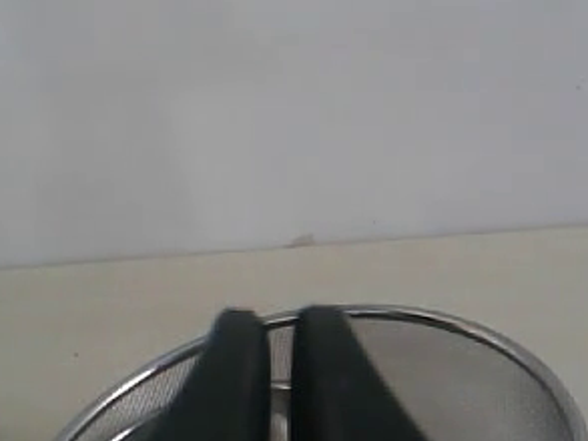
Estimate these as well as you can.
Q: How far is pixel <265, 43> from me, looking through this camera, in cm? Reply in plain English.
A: Pixel <265, 43> lies at roughly 68.9 centimeters from the camera.
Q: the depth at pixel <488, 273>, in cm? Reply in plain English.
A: From where the picture was taken, pixel <488, 273> is about 67.6 centimeters away.
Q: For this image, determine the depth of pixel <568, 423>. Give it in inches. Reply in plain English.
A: From the viewpoint of this photo, pixel <568, 423> is 15.1 inches away.
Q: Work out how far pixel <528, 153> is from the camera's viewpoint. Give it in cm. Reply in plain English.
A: From the lens, pixel <528, 153> is about 68.9 centimeters away.
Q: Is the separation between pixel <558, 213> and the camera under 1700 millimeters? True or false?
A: true
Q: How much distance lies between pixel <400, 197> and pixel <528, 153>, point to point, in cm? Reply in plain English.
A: The distance of pixel <400, 197> from pixel <528, 153> is about 9.7 centimeters.
